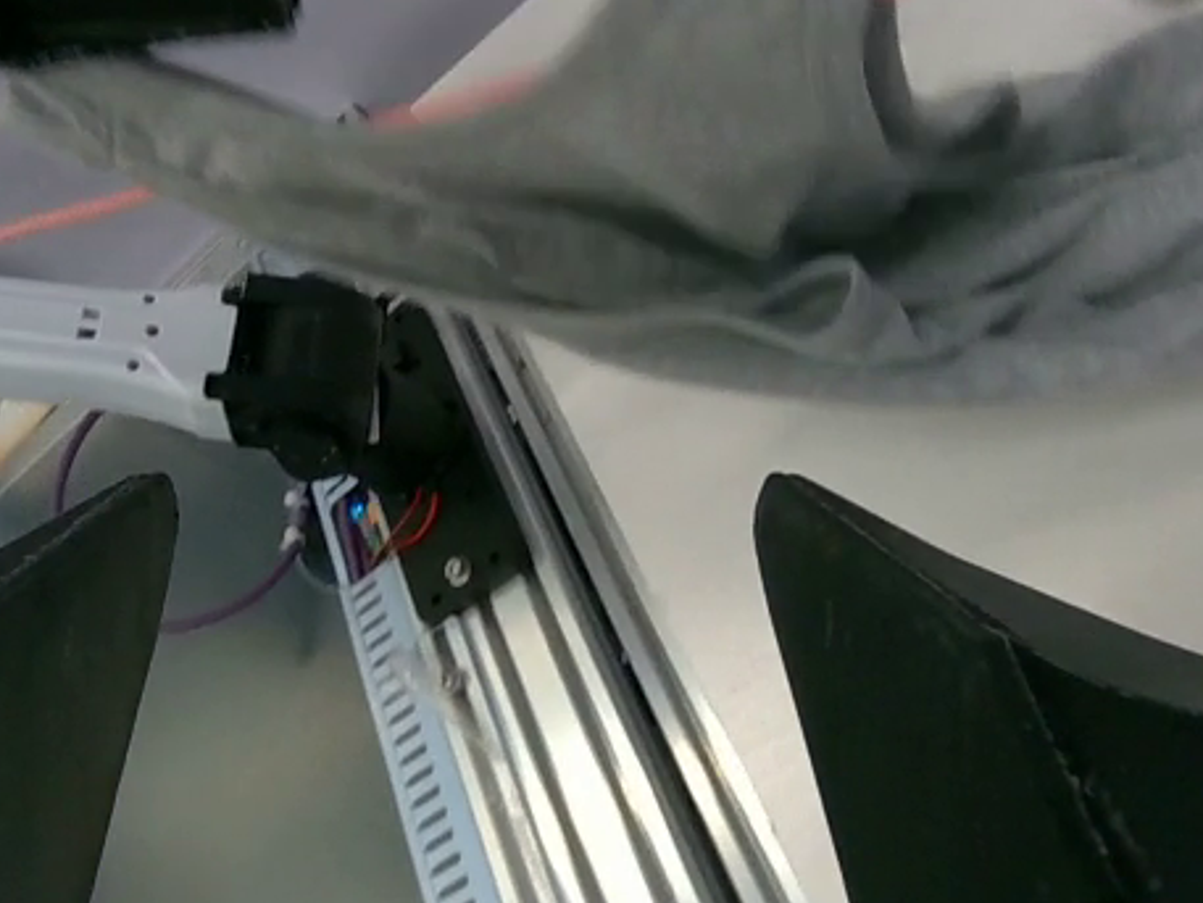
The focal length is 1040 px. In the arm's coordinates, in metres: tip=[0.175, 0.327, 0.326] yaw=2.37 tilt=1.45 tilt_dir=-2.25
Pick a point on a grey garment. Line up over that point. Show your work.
Grey garment: pixel (730, 204)
Spot straight below the gripper: (999, 788)
Offset right in the picture ≈ -0.005 m
Offset up in the picture ≈ 0.160 m
Picture right, in the arm's axes = (cos(yaw), sin(yaw)) = (cos(2.37), sin(2.37)) = (-0.717, 0.697)
Picture up, in the arm's axes = (-sin(yaw), cos(yaw)) = (-0.697, -0.717)
Move = offset right × picture right + offset up × picture up = -0.005 × (-0.717, 0.697) + 0.160 × (-0.697, -0.717) = (-0.108, -0.118) m
Goal = tip + move = (0.175, 0.327) + (-0.108, -0.118) = (0.067, 0.209) m
Length of the move = √((-0.108)² + (-0.118)²) = 0.160 m
Lined up already (within 0.02 m)? 0.160 ≥ 0.02, so no
